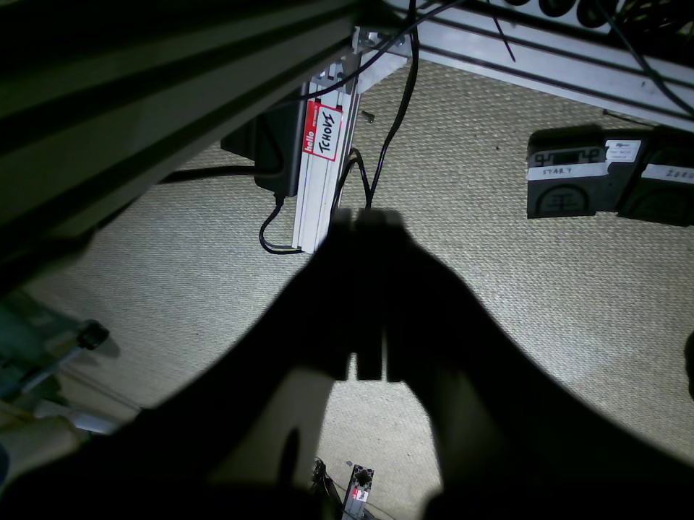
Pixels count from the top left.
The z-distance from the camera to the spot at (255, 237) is 82cm.
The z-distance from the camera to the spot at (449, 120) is 56cm.
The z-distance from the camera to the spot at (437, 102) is 55cm.
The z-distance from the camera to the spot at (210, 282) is 95cm.
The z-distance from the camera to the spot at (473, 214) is 63cm.
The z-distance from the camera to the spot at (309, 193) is 60cm.
